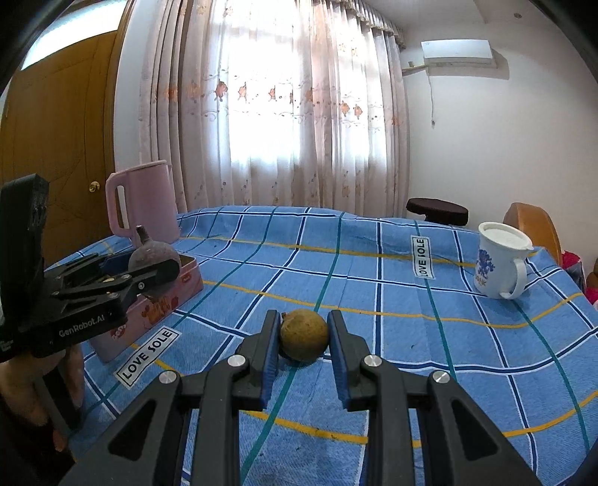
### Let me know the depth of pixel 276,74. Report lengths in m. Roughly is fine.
1.10

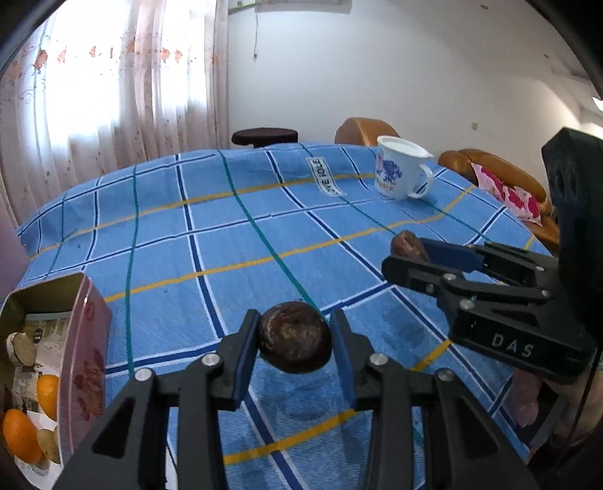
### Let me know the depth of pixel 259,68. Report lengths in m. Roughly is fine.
1.76

